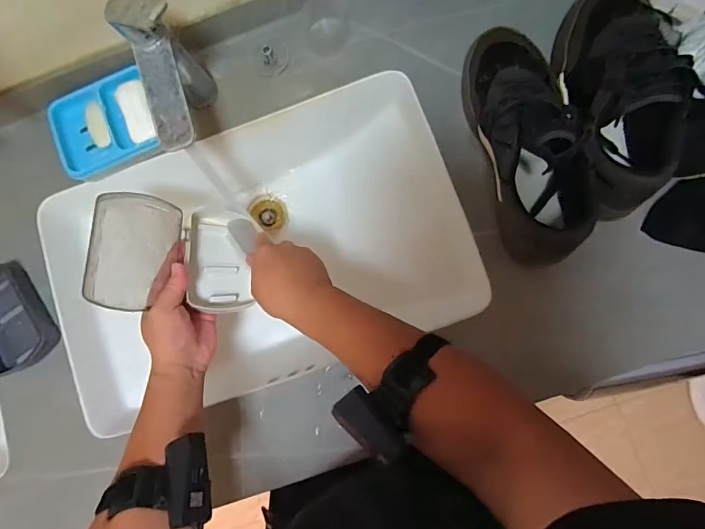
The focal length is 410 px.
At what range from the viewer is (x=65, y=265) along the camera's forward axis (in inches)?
22.82

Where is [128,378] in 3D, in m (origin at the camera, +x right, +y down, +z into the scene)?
(-0.326, 0.165, 0.605)

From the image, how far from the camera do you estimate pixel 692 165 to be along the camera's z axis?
0.496 meters

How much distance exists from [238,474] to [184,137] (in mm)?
398

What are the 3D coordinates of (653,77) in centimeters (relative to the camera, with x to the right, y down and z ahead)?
(29.6, -18.4, 40.5)

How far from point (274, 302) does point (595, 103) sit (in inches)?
15.76

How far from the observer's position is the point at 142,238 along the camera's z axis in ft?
1.610

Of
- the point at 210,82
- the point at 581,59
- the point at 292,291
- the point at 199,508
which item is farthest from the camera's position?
the point at 210,82

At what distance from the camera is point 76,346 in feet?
1.863

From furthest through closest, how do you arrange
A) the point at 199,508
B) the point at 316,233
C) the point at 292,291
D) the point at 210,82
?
the point at 316,233 > the point at 210,82 > the point at 292,291 > the point at 199,508

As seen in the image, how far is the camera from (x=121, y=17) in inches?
16.96

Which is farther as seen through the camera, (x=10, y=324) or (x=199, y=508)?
(x=10, y=324)

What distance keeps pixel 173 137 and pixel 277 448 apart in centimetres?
38.1

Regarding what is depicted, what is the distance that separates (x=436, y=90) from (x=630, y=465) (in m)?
1.743

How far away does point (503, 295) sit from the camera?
0.477 meters

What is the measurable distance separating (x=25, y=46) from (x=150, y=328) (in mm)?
396

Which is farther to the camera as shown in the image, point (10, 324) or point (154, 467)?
point (10, 324)

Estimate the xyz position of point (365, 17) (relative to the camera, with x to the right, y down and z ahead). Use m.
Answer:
(0.017, -0.332, 0.556)

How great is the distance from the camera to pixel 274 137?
0.687 meters

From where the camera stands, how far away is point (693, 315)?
1.770ft

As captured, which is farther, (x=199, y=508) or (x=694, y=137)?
(x=694, y=137)

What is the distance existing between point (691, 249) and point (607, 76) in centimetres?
25.0

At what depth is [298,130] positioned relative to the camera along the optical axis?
671 mm
